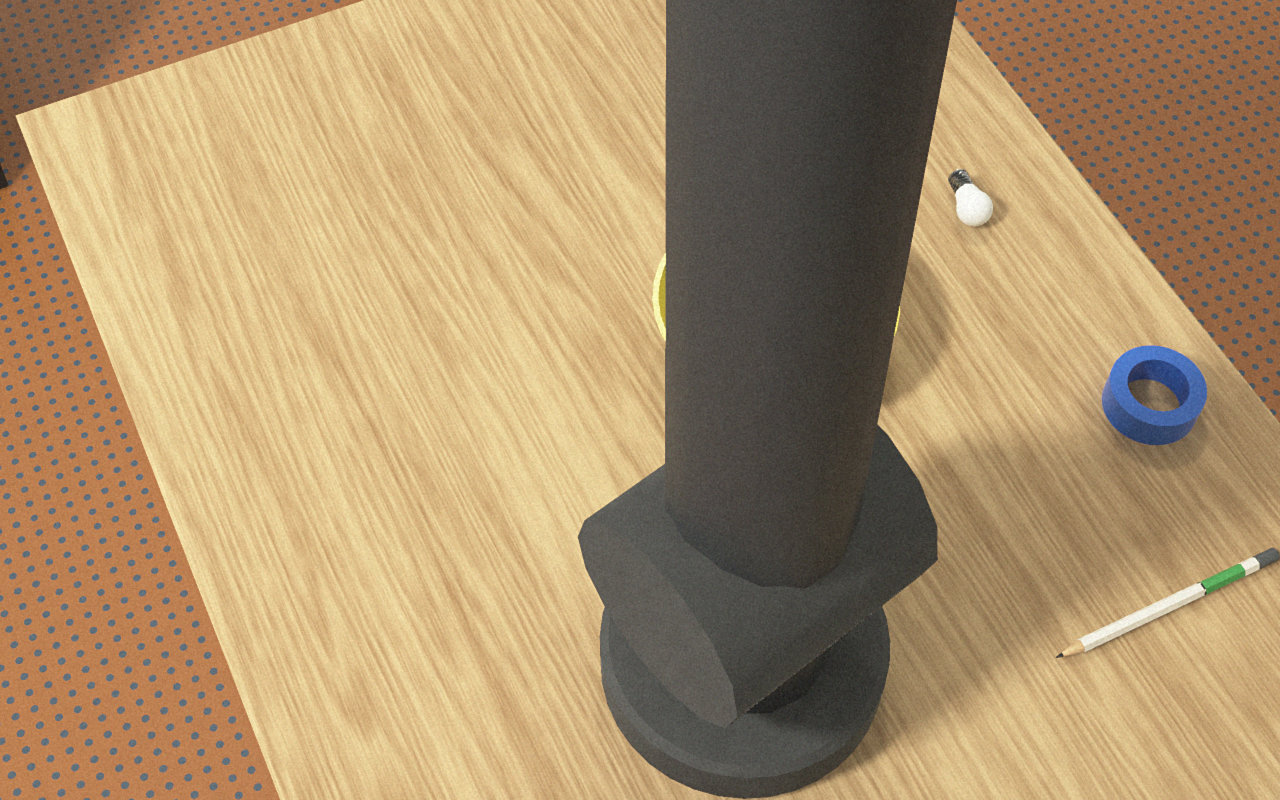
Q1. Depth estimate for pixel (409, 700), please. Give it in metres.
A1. 0.83 metres.

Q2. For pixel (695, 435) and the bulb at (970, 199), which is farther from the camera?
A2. The bulb at (970, 199).

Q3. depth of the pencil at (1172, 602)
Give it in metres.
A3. 0.85 metres.

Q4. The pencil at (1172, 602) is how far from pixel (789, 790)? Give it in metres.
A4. 0.21 metres.

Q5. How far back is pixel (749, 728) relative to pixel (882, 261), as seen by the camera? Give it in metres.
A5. 0.26 metres.

